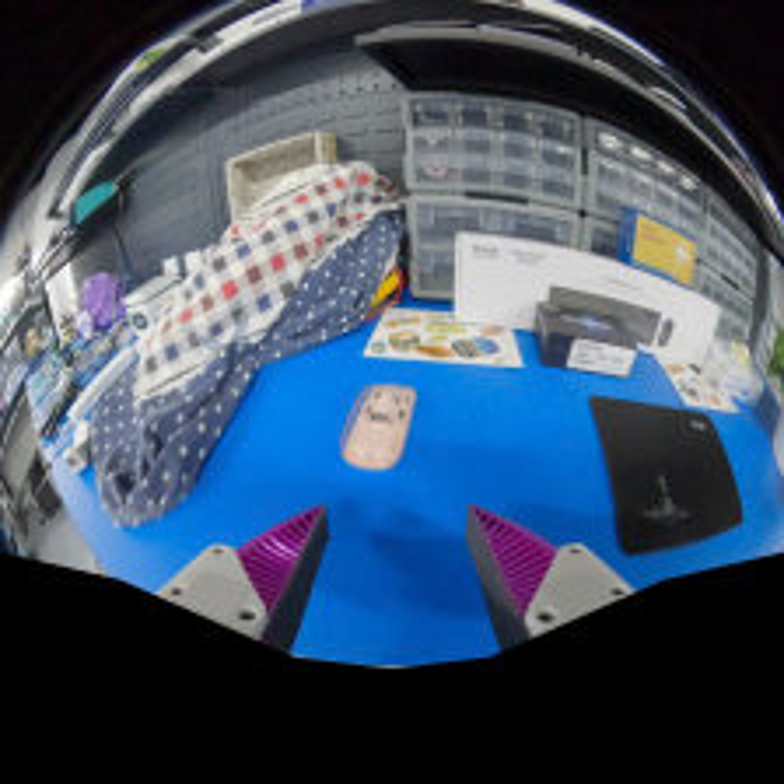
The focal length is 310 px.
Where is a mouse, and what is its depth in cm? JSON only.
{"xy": [376, 428], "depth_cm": 28.0}
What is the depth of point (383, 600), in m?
0.174
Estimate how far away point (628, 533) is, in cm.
17.8
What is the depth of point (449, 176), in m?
0.384
